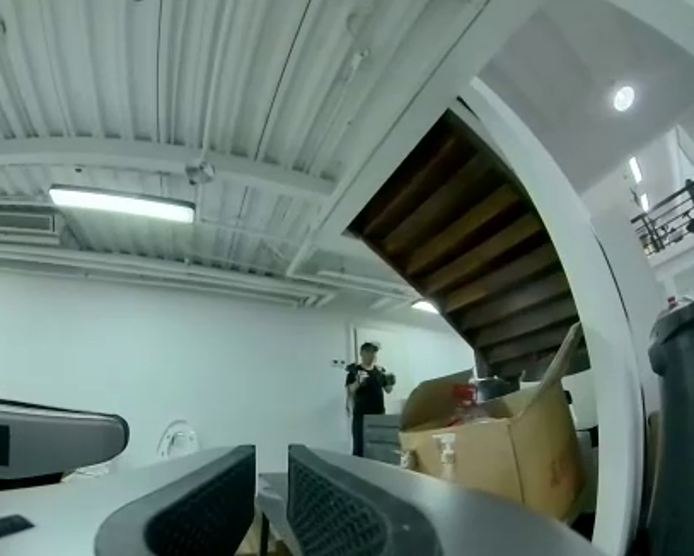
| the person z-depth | 260 centimeters. |
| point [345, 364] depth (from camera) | 329 centimeters. |
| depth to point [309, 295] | 315 centimeters. |
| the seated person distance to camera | Seated person not visible. |
